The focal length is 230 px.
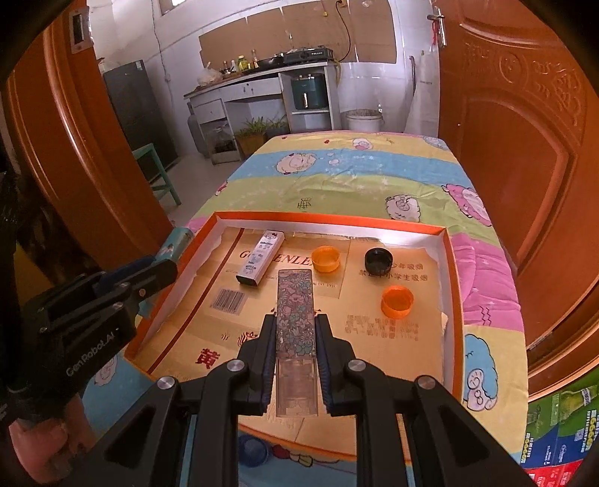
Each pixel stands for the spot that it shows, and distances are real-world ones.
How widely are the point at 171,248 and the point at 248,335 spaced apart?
106mm

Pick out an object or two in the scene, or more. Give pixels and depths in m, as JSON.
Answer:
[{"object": "flower-patterned lighter", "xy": [296, 311], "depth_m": 0.119}, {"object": "cartoon-sheep cloth", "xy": [356, 176], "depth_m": 0.371}, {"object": "black cap", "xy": [379, 261], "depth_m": 0.229}, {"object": "white lighter", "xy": [261, 257], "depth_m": 0.259}, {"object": "blue cap", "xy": [252, 450], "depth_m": 0.132}]

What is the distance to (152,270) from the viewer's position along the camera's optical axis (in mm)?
137

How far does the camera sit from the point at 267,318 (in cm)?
11.3

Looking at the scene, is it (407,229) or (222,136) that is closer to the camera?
(407,229)

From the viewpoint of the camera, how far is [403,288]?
0.661ft

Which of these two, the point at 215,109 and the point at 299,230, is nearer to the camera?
the point at 299,230

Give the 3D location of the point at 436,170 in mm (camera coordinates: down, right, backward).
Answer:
(-176, 269, -358)

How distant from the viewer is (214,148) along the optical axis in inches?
75.09

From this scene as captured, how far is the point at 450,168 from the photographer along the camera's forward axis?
0.36 meters

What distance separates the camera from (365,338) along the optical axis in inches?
7.33

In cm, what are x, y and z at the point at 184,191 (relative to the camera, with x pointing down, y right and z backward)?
(-59.9, -96.7, -173.4)

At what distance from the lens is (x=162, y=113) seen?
1936 mm

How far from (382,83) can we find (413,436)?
2.17 metres

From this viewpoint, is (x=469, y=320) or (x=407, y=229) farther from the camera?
(x=407, y=229)

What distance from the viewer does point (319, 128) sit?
1.65m

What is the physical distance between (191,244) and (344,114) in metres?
1.79

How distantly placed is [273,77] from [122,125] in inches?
62.96
